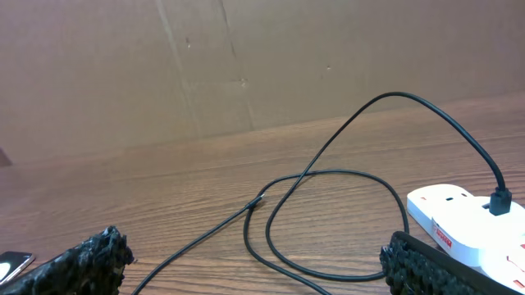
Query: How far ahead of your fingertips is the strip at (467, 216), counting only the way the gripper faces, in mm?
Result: About 112 mm, forward only.
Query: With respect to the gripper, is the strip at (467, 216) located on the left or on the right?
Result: Right for the strip at (467, 216).
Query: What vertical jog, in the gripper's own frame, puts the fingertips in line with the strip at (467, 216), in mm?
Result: Move 79 mm down.
